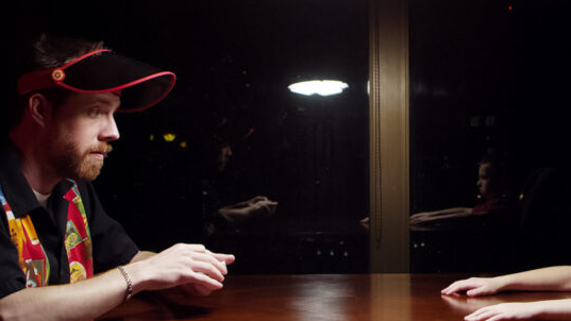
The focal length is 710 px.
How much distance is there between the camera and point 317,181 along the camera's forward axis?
3.14 metres

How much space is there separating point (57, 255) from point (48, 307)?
1.44ft

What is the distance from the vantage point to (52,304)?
4.25ft

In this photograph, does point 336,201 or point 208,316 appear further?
point 336,201

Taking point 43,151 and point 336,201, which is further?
point 336,201

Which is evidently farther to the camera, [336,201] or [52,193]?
[336,201]

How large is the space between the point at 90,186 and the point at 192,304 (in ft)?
2.01

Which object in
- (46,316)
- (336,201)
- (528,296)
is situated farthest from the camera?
(336,201)

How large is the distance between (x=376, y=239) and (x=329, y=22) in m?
0.95

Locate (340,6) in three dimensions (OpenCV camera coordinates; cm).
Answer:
(23, -64, 297)

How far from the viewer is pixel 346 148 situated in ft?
9.68

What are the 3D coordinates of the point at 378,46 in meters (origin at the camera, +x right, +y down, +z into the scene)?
(0.36, -0.45, 2.76)

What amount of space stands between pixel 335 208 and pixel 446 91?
0.69 metres

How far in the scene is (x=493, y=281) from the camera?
1.64 metres

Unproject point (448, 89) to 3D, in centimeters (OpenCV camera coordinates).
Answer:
(69, -30, 297)

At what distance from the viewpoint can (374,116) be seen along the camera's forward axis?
9.01 ft

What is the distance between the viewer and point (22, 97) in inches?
67.3

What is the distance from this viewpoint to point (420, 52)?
112 inches

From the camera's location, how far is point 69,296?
1321 millimetres

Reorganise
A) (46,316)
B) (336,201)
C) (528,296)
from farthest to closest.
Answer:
(336,201) > (528,296) > (46,316)

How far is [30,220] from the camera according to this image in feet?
5.38

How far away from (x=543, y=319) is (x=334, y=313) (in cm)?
41

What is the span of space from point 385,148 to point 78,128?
137 centimetres
